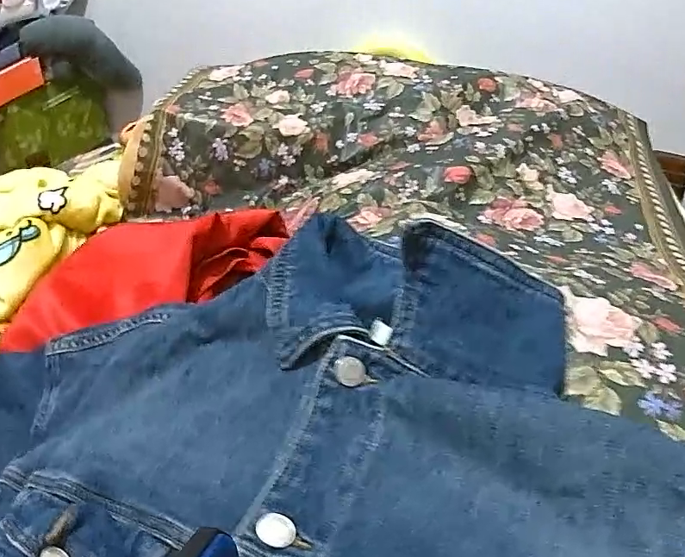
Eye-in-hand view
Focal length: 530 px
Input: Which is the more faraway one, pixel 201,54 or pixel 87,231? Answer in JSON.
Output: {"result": "pixel 201,54"}
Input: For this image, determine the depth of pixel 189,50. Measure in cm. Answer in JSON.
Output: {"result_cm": 154.3}
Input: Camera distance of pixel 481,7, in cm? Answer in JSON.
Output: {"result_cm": 125.5}
